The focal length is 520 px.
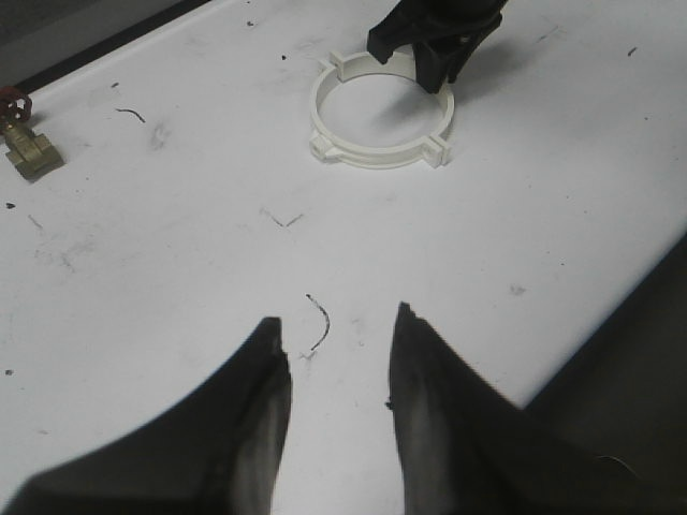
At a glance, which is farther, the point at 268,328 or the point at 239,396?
the point at 268,328

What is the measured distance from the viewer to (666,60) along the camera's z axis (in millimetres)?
496

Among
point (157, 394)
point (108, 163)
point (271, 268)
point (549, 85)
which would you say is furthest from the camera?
point (549, 85)

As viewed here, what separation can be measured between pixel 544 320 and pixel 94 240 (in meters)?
0.337

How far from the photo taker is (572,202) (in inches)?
16.29

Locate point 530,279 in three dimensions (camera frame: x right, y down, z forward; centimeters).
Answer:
(13.4, 3.3, 37.9)

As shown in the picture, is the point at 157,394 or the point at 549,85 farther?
the point at 549,85

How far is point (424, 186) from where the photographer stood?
427 mm

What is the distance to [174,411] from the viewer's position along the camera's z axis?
77 millimetres

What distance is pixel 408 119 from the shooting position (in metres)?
0.465

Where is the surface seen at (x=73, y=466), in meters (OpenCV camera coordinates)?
(-0.032, 0.027, 0.062)

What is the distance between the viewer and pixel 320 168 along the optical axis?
0.439m

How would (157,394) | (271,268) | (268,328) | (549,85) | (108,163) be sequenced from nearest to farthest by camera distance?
(268,328) < (157,394) < (271,268) < (108,163) < (549,85)

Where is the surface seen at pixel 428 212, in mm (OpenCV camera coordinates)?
(66, -16, 412)

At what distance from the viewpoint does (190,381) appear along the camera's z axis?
0.347 m

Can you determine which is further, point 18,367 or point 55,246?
point 55,246

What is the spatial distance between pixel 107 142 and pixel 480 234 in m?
0.325

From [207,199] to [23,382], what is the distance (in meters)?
0.179

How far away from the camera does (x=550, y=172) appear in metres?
0.430

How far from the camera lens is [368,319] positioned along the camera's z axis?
0.367 metres

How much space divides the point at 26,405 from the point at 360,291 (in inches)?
9.06

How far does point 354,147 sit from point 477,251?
0.128 meters

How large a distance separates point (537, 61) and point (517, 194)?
0.161m
